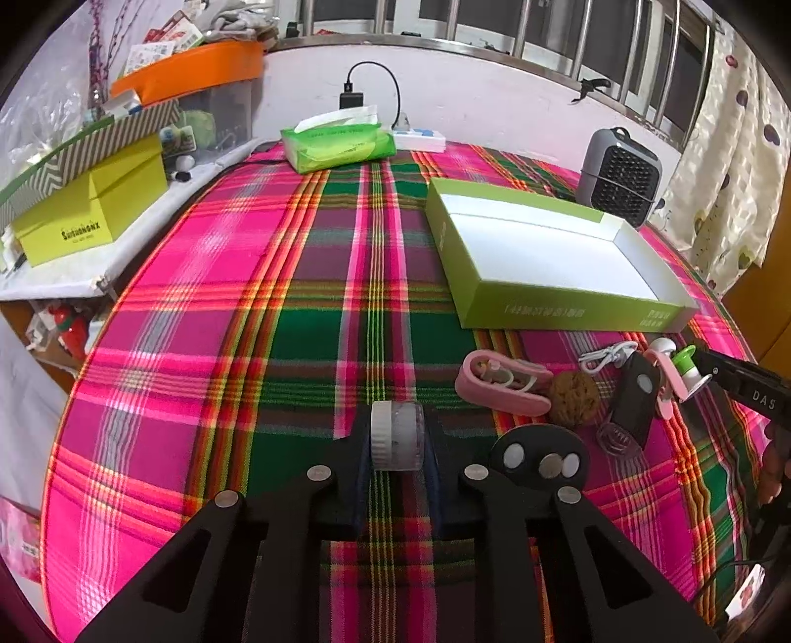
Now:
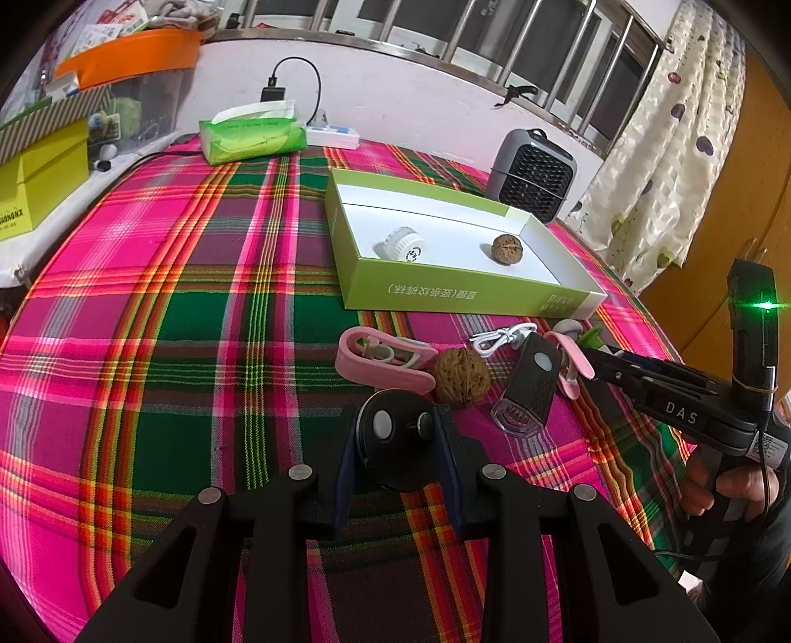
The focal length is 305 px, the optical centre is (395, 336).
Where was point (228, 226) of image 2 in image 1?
[331, 239]
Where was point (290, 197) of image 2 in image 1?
[390, 207]
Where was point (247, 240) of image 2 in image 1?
[353, 253]
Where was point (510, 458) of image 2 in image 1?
[609, 479]
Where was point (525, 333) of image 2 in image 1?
[628, 352]
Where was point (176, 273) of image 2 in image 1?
[282, 289]
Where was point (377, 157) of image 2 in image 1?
[466, 159]
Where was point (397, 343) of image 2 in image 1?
[516, 366]
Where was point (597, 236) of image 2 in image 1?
[682, 235]
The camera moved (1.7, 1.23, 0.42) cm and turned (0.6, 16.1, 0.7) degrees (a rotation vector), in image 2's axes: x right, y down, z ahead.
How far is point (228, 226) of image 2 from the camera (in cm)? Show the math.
Same point in image 1: (331, 239)
Lens distortion: too large to triangulate
Depth by eye ≈ 19.7 cm
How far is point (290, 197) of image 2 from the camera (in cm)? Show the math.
Same point in image 1: (390, 207)
Lens distortion: too large to triangulate
Depth by eye ≈ 24.6 cm
